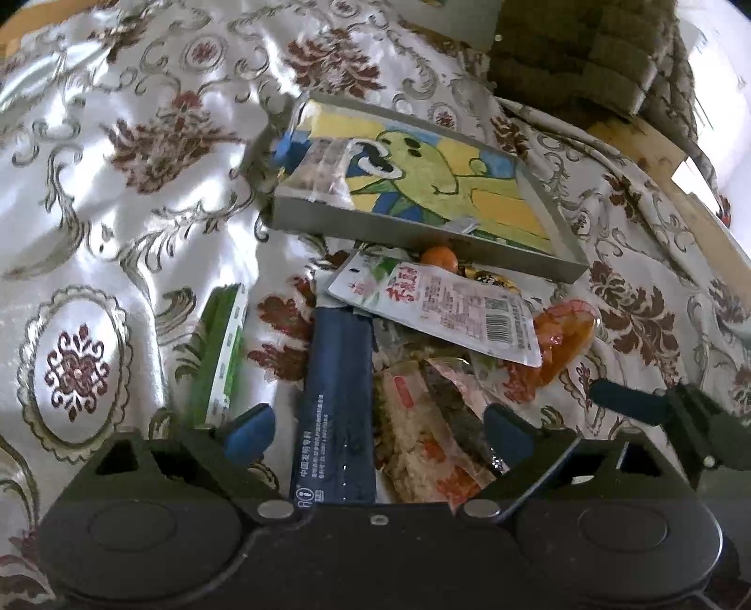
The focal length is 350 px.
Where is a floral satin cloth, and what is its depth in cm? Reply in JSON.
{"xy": [117, 197], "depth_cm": 20.0}
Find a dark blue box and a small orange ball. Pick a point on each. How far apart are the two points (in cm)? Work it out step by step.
Dark blue box: pixel (335, 403), depth ≈ 18.4 cm
Small orange ball: pixel (439, 258), depth ≈ 30.2 cm
Gap across the image ≈ 12.5 cm
Depth gap = 30.2 - 18.4 = 11.8 cm
Distance = √(gap across the image² + depth gap²) = √(12.5² + 11.8²) = 17.2 cm
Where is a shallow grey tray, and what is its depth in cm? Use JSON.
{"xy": [422, 230], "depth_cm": 29.4}
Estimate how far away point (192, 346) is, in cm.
16.7
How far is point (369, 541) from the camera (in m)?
0.05
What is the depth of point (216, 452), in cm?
7.7
